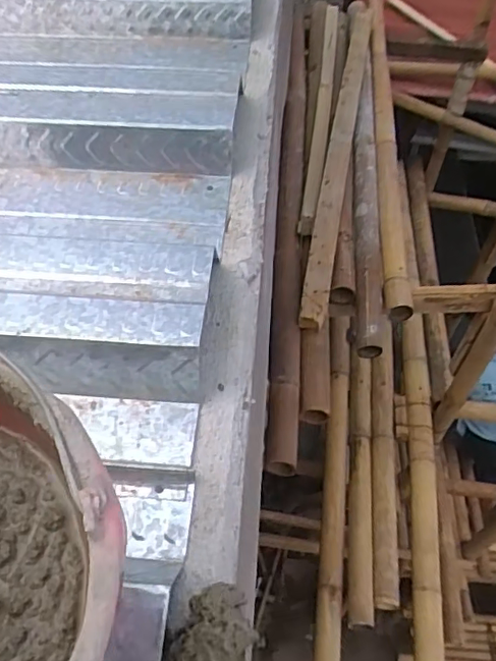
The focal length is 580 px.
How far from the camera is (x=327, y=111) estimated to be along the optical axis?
158.5 cm

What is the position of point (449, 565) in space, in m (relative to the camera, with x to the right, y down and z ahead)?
(0.653, 0.762, 1.878)

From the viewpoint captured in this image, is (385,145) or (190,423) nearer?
(190,423)

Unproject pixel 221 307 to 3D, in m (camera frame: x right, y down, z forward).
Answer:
(-0.027, -0.024, 0.593)

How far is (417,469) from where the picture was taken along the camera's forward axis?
156.3 cm

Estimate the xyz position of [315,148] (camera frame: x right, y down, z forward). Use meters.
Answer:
(0.174, -0.474, 1.502)

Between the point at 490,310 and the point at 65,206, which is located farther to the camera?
the point at 490,310

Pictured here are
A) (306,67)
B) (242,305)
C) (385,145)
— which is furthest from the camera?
(306,67)

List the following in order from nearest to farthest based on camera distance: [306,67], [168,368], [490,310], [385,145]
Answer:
[168,368], [490,310], [385,145], [306,67]

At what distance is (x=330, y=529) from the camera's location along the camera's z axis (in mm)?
1471

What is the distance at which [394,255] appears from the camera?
126.7 centimetres

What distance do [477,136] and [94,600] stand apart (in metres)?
2.263

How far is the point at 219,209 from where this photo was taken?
67.4cm

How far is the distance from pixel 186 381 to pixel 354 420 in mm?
1210

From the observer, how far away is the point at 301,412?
3.517 feet

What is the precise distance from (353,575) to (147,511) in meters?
1.078

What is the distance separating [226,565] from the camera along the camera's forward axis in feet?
1.474

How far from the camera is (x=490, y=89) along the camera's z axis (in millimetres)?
2067

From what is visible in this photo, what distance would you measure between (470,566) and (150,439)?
2.495m

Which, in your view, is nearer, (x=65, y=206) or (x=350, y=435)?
(x=65, y=206)

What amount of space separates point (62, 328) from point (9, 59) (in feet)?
1.926

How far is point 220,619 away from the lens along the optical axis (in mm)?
367

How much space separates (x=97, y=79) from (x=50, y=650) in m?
0.706
